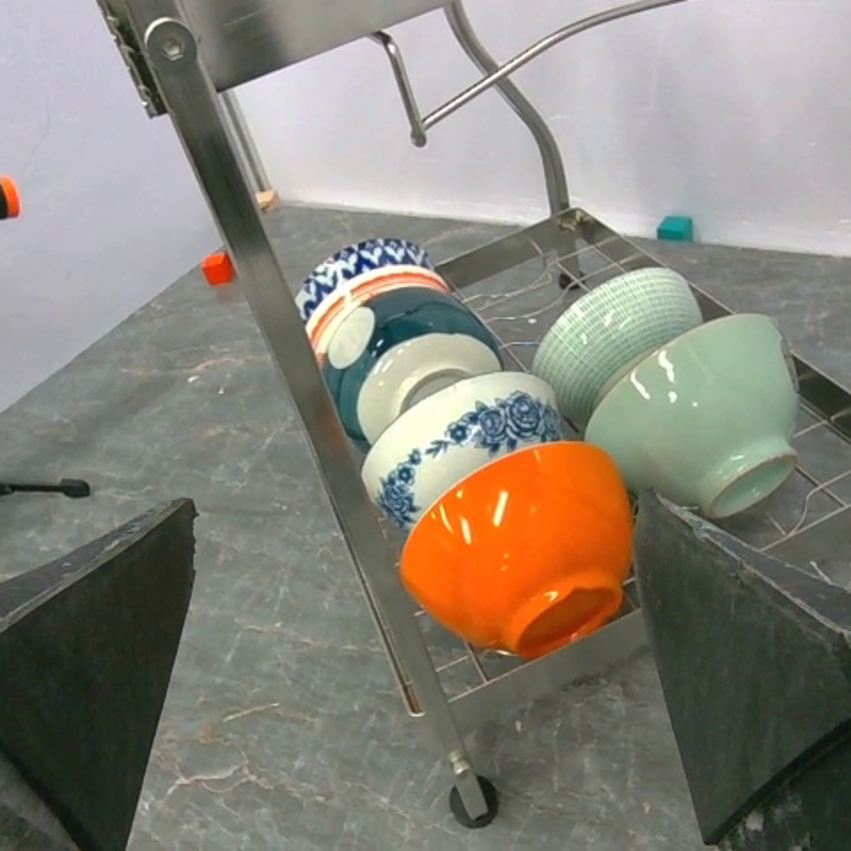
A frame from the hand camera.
[request] Follow the gripper's pointing line: does it get within 5 cm of the dish rack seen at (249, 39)?
[reply] No
[request] Quick check: fingertips to the dish rack, along the approach axis, how far? [centimeters] No need to be exact.
[reply] The dish rack is 8 cm ahead.
[request] how far ahead of the gripper tips is the racked orange bowl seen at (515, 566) along its axis
[centimeters] No need to be exact.
[reply] About 8 cm along the axis.
[request] Does reaching the racked orange bowl mean moving the hand left or right?
[reply] Right!
